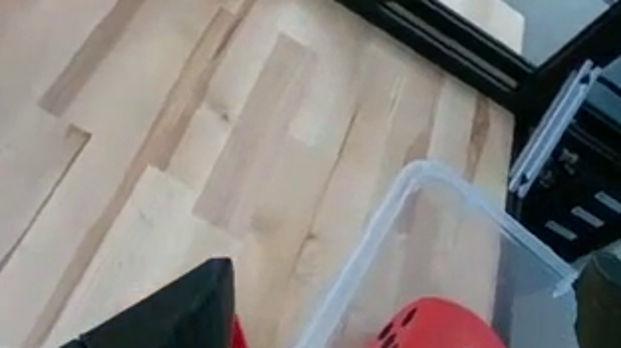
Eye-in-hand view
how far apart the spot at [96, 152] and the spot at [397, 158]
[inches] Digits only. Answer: 10.5
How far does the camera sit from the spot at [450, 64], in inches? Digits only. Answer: 27.0
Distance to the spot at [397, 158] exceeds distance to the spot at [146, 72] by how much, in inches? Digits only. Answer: 3.2
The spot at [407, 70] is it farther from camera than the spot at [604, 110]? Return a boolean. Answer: False
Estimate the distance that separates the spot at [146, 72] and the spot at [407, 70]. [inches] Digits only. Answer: 10.8
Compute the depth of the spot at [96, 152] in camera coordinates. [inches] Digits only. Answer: 18.3
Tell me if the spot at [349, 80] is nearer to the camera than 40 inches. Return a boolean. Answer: True
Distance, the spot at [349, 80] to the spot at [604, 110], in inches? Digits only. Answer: 14.0
